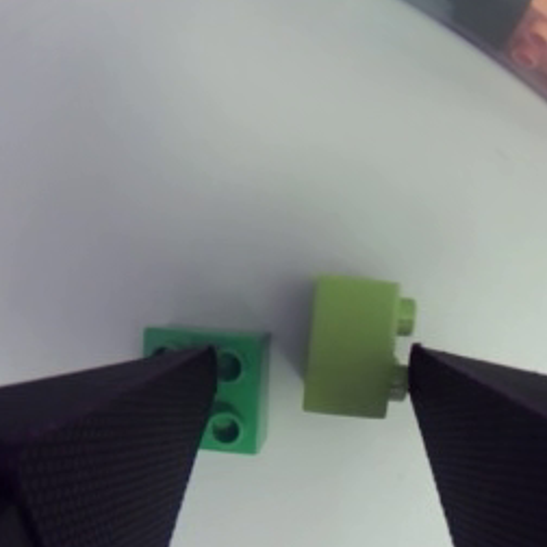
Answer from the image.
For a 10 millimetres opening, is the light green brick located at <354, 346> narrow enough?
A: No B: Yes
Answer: A
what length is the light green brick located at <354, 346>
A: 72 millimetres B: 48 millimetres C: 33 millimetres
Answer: C
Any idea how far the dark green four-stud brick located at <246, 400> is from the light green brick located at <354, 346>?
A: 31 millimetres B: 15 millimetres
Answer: A
